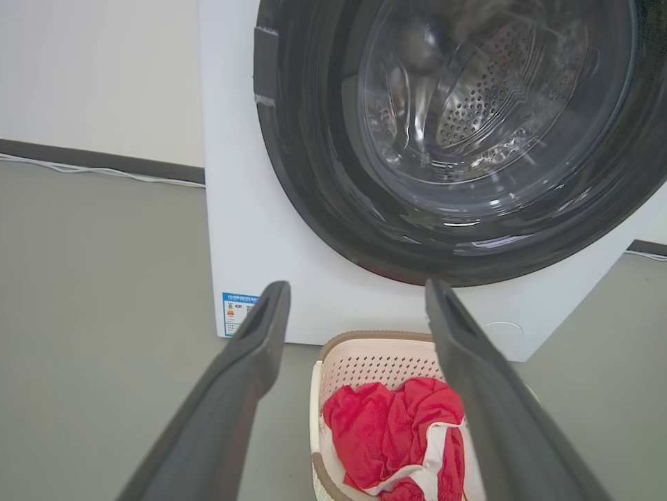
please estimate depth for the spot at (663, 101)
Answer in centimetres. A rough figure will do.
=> Around 30 centimetres.
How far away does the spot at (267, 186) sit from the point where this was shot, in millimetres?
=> Around 391 millimetres.
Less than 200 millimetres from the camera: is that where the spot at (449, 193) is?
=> No.
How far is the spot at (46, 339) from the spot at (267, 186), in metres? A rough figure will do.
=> Around 0.47 metres.
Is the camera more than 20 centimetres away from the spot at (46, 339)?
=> Yes.
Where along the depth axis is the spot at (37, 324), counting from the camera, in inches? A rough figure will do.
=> Around 23 inches.
